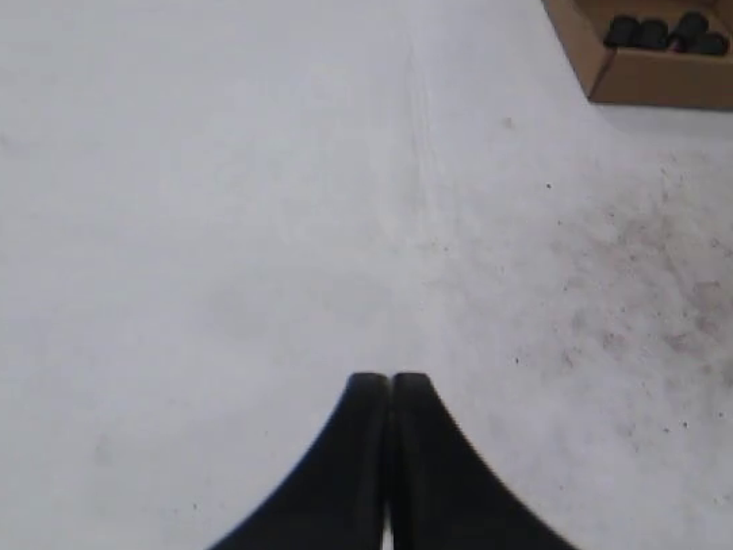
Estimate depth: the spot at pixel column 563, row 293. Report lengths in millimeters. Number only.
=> 315
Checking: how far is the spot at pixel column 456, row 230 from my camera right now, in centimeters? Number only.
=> 33.1
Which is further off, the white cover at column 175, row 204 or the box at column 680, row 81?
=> box
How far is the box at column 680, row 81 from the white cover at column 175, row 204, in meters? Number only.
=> 0.314
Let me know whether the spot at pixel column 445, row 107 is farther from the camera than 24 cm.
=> Yes.
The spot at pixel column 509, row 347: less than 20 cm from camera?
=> No.
